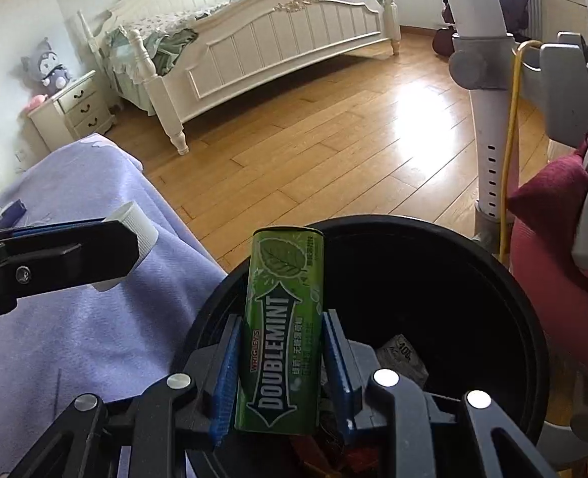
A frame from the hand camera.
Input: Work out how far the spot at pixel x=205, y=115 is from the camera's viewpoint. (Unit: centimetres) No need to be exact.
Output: 183 cm.
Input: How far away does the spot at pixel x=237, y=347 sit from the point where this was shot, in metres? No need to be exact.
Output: It's about 0.10 m away.
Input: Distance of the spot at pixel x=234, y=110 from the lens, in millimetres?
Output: It's roughly 1759 mm from the lens.
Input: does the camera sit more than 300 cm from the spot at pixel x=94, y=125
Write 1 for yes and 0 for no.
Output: 0
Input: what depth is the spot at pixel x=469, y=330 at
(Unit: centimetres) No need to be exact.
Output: Approximately 25 cm.
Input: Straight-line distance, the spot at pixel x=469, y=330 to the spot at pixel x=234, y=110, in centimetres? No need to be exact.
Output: It comes to 182 cm.
